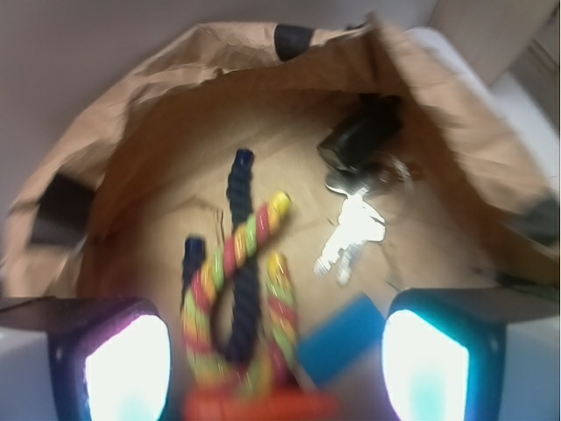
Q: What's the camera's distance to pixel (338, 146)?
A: about 18.5 centimeters
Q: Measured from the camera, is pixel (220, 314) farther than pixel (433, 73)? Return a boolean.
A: true
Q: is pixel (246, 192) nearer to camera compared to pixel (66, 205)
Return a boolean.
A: false
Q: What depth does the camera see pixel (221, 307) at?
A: about 20.0 centimeters
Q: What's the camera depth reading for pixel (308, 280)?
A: about 20.5 centimeters
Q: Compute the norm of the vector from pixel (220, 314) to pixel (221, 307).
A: about 0.5 centimeters
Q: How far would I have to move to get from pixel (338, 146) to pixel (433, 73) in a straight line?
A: about 6.9 centimeters
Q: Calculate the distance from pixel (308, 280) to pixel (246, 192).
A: about 7.8 centimeters
